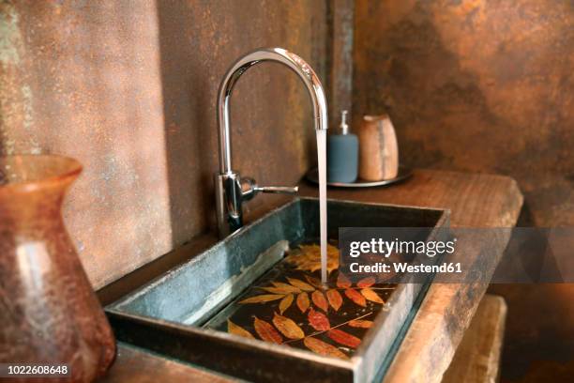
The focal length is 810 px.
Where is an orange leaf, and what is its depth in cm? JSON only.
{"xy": [263, 298], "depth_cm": 129.2}
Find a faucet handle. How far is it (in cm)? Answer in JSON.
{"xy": [257, 189], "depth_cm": 144.8}
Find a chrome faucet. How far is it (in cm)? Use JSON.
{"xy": [230, 177], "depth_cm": 137.4}
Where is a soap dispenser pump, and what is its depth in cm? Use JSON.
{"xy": [342, 154], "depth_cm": 171.7}
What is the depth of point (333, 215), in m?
1.553
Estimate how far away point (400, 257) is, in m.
1.442
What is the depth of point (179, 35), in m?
1.321
